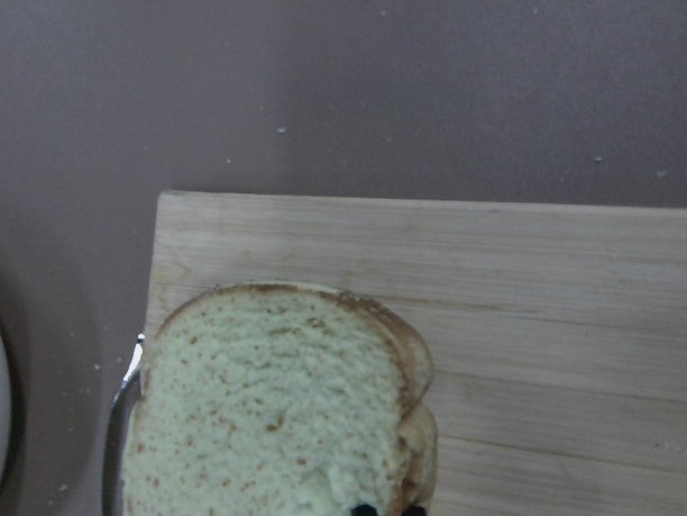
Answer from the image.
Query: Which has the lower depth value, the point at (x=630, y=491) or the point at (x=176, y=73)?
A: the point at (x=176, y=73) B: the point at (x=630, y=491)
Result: B
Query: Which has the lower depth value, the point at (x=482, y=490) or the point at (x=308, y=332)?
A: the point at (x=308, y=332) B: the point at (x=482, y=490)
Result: A
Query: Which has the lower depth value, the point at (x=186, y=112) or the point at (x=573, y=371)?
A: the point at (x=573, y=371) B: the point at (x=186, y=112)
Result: A
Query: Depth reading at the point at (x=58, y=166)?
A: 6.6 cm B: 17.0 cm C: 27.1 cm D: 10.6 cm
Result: C
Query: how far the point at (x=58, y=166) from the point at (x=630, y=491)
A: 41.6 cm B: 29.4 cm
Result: B
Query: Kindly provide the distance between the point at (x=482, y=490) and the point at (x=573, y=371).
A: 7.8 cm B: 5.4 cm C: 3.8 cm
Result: B
